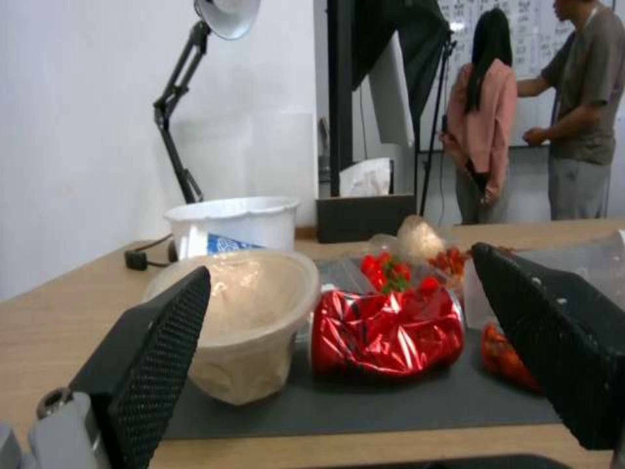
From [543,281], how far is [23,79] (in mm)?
1073

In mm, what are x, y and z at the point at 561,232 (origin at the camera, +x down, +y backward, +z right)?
(-11, -681, 525)

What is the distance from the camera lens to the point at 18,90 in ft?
2.522

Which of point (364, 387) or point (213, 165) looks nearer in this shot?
point (364, 387)

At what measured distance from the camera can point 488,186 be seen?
1.760 metres

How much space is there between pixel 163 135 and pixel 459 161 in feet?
5.523

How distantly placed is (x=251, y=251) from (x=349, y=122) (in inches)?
24.52

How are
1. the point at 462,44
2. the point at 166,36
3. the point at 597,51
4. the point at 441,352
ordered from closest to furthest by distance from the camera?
the point at 441,352
the point at 166,36
the point at 597,51
the point at 462,44

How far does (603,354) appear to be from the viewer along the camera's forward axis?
66mm

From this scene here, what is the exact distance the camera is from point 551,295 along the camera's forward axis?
0.082m

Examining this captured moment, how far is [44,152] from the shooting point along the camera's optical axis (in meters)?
0.792

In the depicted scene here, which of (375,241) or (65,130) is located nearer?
(375,241)

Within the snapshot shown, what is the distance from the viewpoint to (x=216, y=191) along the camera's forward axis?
2.664 feet

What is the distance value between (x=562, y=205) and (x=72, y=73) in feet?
7.264

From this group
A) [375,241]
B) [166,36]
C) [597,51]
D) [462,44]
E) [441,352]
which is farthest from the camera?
[462,44]

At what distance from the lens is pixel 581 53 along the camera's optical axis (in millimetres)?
1646

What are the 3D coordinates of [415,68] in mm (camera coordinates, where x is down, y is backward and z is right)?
(-521, -1290, 406)

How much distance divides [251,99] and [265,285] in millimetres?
537

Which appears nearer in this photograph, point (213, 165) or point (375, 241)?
point (375, 241)

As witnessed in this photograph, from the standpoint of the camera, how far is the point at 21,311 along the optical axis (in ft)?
1.453

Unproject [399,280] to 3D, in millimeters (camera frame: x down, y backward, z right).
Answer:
(40, -411, 108)

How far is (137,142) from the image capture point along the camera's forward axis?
0.793 meters
